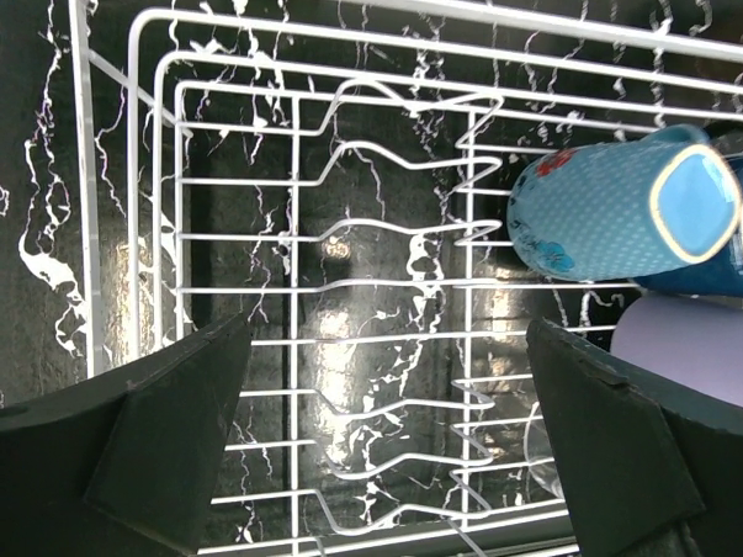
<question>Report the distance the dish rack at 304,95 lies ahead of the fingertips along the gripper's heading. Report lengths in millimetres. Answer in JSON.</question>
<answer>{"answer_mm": 183}</answer>
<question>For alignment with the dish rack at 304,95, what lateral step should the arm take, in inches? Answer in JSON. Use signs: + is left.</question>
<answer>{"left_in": 2.1}</answer>
